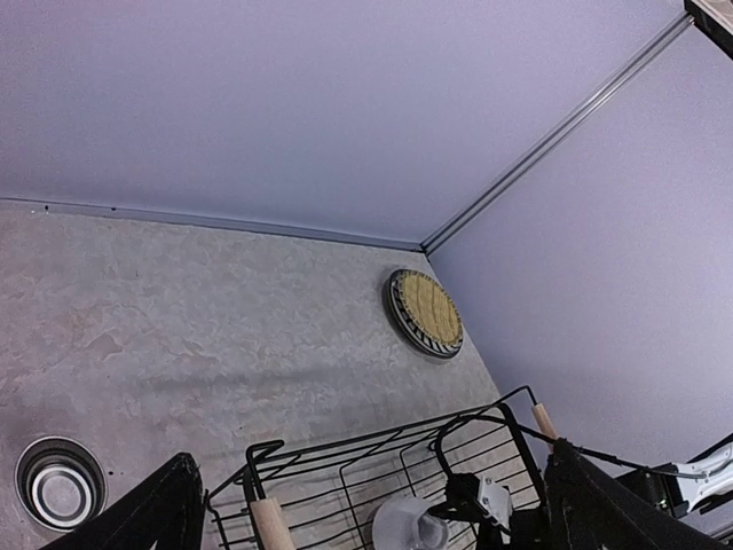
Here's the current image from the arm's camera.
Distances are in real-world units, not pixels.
how far between the spot at pixel x=459, y=213 and the spot at pixel x=83, y=96
Tell me briefly. Answer: My estimate is 0.879 m.
i need the depth for the spot at pixel x=83, y=96
Tell me briefly. Answer: The spot at pixel x=83, y=96 sits about 0.351 m away.
What's the depth to the spot at pixel x=629, y=493? Tell me briefly. Answer: The camera is 0.063 m from the spot at pixel x=629, y=493.
what is distance of the spot at pixel x=670, y=87 to the camera
Tell me briefly. Answer: Roughly 0.667 m.
closest to cam between the spot at pixel x=117, y=107 and the spot at pixel x=479, y=70? Tell me briefly. Answer: The spot at pixel x=117, y=107 is closer.
Depth of the spot at pixel x=255, y=165 from the viewer? Tell me briefly. Answer: 0.587 m, roughly.
